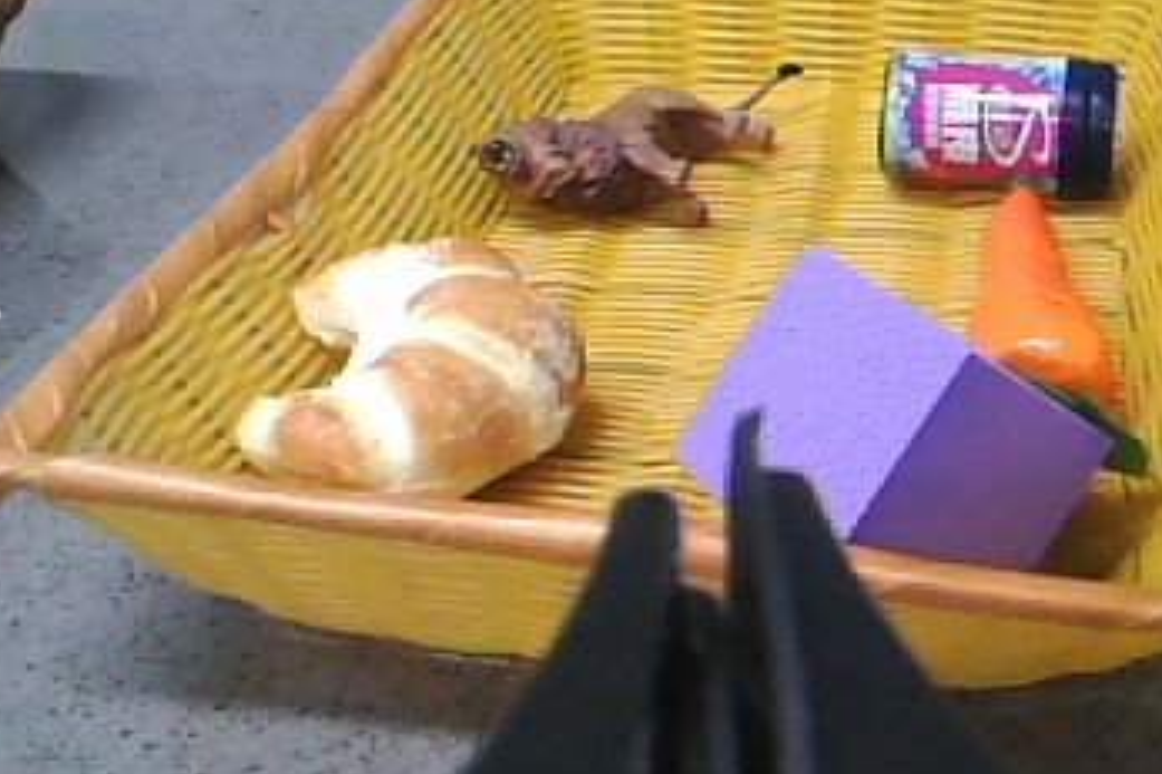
Input: To end up at the yellow basket at (574, 5), should the purple block at (932, 450) be nudged left or right?
Output: Left
Input: Which is it in the photo: is the croissant at (463, 383) up or down from the yellow basket at (574, 5)?
Output: Down
Input: To end up at the purple block at (932, 450), should the croissant at (463, 383) be nudged left or right?
Output: Right
Input: With respect to the camera, is the purple block at (932, 450) moved farther or closer when it's brought to the purple-labelled can at (969, 115)?
Output: Farther
